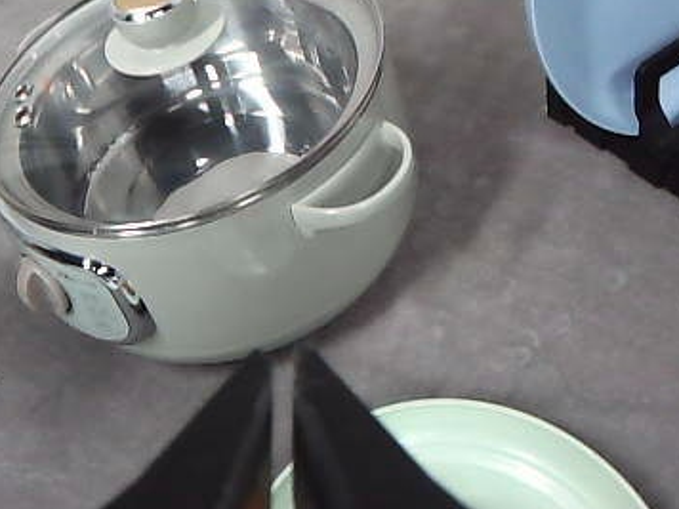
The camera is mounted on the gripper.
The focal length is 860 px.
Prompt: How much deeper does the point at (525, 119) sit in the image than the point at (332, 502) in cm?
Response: ~51.2 cm

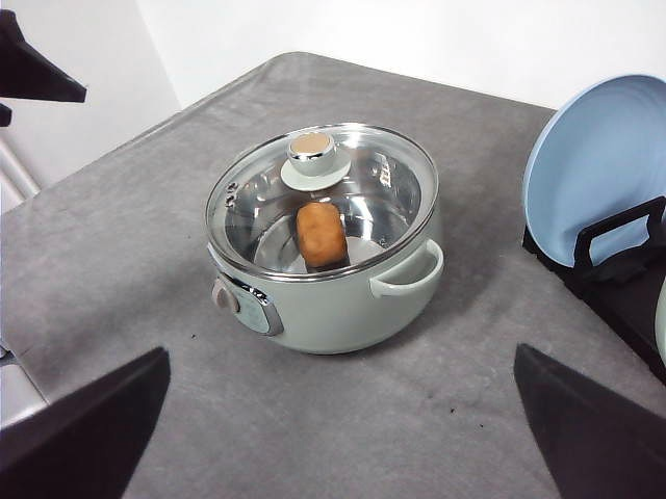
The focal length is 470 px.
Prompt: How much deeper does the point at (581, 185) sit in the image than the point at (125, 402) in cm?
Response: ~40.4 cm

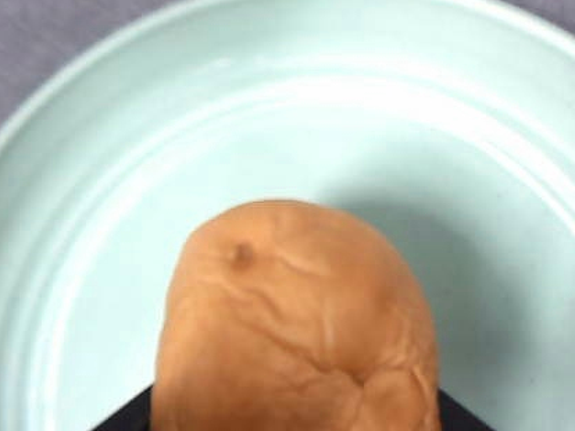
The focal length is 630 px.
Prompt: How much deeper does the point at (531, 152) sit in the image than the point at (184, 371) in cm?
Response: ~5.2 cm

